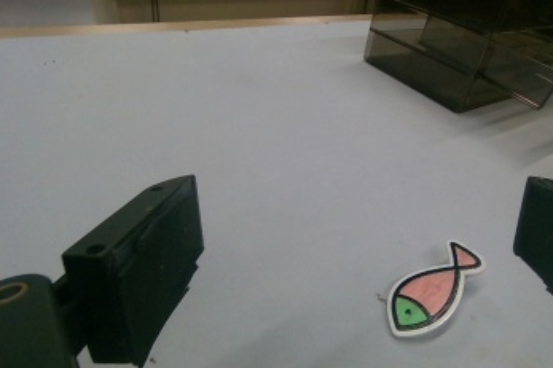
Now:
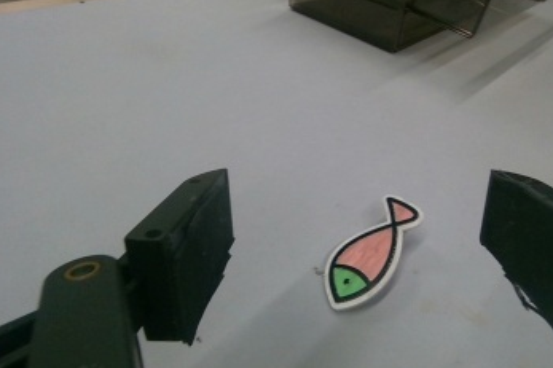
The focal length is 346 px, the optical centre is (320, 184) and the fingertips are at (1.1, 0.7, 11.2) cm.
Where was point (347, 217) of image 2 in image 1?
[410, 254]
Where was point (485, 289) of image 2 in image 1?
[539, 344]
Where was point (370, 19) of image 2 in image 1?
[439, 80]
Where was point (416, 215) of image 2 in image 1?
[479, 263]
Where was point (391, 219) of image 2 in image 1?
[454, 262]
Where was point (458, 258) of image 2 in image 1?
[513, 311]
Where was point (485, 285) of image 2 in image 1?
[540, 343]
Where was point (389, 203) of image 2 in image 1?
[453, 247]
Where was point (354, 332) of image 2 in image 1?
[413, 362]
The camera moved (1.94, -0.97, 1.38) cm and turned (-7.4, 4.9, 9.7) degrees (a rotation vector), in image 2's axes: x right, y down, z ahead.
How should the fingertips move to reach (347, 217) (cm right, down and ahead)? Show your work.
Match in image 1: (410, 254)
Lens distortion: small
Corrected for the turn = (410, 254) rotated by (7.4, -4.9, -9.7) degrees = (384, 195)
Disparity in x = 384 - 347 = 37 px
Pixels from centre = 384 - 320 = 64 px
Depth = (focal length * move right - pixels from centre * move ahead) / disparity = (346 * 1.94 - 64 * 1.38) / 37 = (671.24 - 88.32) / 37 = 582.92 / 37 = 15.8 cm
Right of the camera = (x - centre x) * depth / focal length = (347 - 320) * 15.8 / 346 = 1.2 cm
Down from the camera = (y - centre y) * depth / focal length = (217 - 184) * 15.8 / 346 = 1.5 cm
Offset = (right, down, depth) - fingertips = (1.2, 1.5, 15.8) - (1.1, 0.7, 11.2) = (0.1, 0.8, 4.6) cm
Would closing now pinch that exact spot? no
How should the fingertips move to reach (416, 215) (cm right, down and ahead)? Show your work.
Match in image 1: (479, 263)
Lens distortion: small
Corrected for the turn = (479, 263) rotated by (7.4, -4.9, -9.7) degrees = (449, 191)
Disparity in x = 449 - 416 = 33 px
Pixels from centre = 449 - 320 = 129 px
Depth = (focal length * move right - pixels from centre * move ahead) / disparity = (346 * 1.94 - 129 * 1.38) / 33 = (671.24 - 178.02) / 33 = 493.22 / 33 = 14.9 cm
Right of the camera = (x - centre x) * depth / focal length = (416 - 320) * 14.9 / 346 = 4.1 cm
Down from the camera = (y - centre y) * depth / focal length = (215 - 184) * 14.9 / 346 = 1.3 cm
Offset = (right, down, depth) - fingertips = (4.1, 1.3, 14.9) - (1.1, 0.7, 11.2) = (3.0, 0.6, 3.7) cm
Would closing now pinch that exact spot? no
